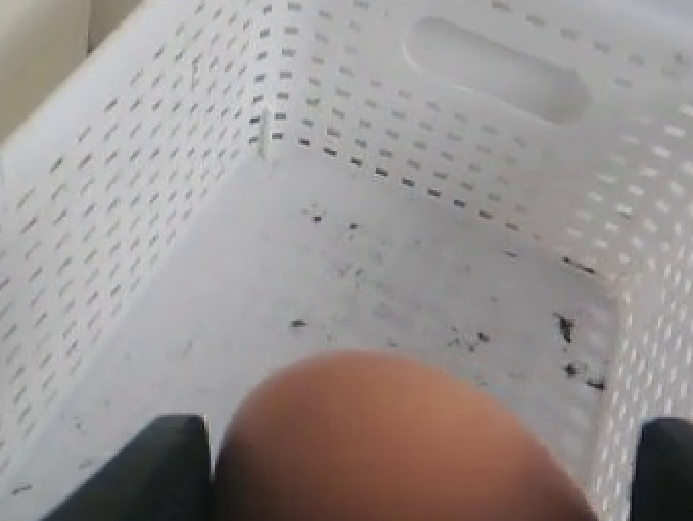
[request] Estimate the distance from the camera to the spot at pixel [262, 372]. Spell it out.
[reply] twenty-six centimetres
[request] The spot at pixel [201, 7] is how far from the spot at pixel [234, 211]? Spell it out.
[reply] seven centimetres
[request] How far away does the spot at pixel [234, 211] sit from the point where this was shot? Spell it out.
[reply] thirty centimetres
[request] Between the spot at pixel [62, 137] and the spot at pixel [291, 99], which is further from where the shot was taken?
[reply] the spot at pixel [291, 99]
